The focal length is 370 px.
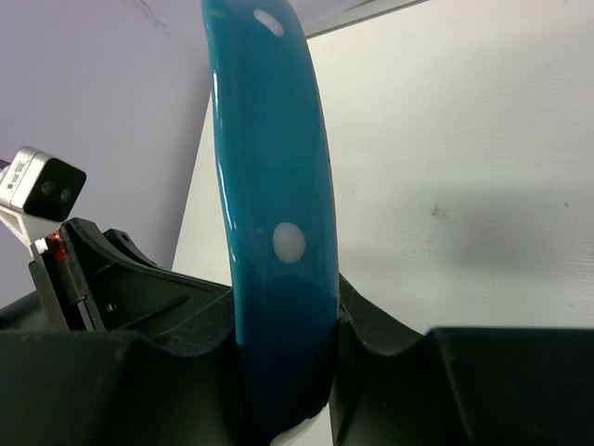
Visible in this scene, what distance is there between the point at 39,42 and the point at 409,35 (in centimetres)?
52.9

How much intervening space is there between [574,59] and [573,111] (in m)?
0.049

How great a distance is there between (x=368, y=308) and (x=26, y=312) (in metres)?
0.228

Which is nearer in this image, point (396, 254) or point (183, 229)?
point (396, 254)

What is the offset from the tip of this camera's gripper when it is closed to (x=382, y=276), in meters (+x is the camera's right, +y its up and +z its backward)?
(0.098, -0.039, -0.252)

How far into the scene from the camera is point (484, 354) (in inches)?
1.27

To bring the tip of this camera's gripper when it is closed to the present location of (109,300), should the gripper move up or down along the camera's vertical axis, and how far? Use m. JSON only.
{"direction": "down", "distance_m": 0.028}

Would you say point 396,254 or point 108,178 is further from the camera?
point 108,178

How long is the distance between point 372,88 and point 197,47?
1.346 feet

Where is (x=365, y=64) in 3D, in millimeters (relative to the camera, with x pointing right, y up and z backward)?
(94, 205, -476)

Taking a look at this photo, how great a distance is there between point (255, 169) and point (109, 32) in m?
0.677

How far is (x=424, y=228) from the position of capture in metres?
0.382

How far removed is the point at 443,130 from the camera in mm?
389

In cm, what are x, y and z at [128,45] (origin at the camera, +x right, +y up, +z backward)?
(-28.7, 30.6, -62.9)

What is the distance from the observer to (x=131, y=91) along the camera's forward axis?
64.0cm

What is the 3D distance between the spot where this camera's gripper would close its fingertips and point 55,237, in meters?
0.167

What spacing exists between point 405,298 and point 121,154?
529 mm

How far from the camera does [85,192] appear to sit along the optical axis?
0.602 metres

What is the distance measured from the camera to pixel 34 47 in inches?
21.00

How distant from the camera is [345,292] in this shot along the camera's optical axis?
108mm

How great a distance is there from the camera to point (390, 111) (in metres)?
0.437

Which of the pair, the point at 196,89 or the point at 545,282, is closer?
the point at 545,282

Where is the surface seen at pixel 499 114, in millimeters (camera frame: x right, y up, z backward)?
(202, 104, -354)

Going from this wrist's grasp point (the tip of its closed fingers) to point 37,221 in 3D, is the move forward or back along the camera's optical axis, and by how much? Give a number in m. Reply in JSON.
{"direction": "forward", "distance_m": 0.088}

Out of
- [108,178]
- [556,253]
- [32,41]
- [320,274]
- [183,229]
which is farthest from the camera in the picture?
[183,229]

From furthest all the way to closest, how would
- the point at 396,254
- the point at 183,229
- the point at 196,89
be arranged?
the point at 196,89
the point at 183,229
the point at 396,254

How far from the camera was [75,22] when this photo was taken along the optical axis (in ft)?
1.863
